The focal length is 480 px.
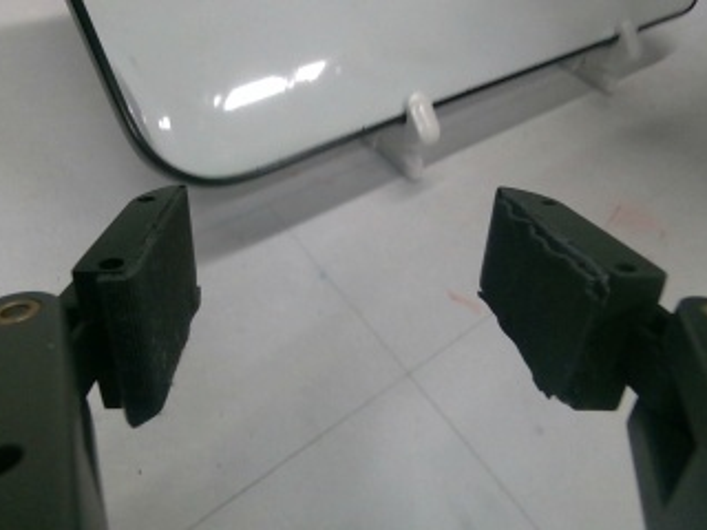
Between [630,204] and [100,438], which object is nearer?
[100,438]

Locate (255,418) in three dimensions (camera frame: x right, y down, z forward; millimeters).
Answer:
(-31, 48, 147)

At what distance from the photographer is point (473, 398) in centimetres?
16.7

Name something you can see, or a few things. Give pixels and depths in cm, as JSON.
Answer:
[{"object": "clip", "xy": [418, 118], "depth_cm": 20.3}]

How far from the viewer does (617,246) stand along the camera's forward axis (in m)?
0.09

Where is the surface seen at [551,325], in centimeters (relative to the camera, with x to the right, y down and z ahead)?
(3.5, 1.1, 9.0)

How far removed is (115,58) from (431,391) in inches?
5.88

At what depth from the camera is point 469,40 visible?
0.23 m

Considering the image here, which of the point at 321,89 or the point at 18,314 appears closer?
the point at 18,314

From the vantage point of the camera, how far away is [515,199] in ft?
0.34

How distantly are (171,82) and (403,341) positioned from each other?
0.392 feet

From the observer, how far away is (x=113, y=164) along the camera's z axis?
7.81 inches

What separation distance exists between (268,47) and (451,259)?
110 millimetres

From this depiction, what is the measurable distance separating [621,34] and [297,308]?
10.03 inches

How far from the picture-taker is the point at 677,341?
7.3cm

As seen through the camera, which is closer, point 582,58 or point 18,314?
point 18,314

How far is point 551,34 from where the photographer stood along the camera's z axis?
0.844 ft

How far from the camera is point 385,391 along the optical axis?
0.16 m
